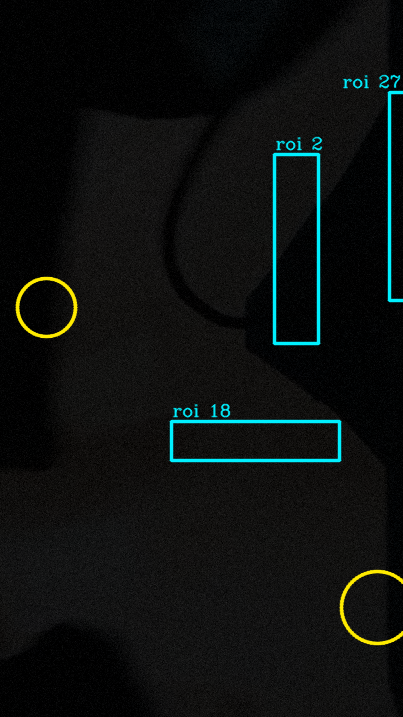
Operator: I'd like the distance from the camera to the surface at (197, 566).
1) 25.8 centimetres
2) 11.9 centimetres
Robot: 1
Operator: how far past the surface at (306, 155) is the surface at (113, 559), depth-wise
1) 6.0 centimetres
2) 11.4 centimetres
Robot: 1
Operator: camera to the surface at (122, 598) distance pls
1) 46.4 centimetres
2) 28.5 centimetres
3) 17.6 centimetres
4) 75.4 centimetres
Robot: 2
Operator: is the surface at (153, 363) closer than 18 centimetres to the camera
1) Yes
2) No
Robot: 2
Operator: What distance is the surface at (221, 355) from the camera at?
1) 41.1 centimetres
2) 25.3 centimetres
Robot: 2
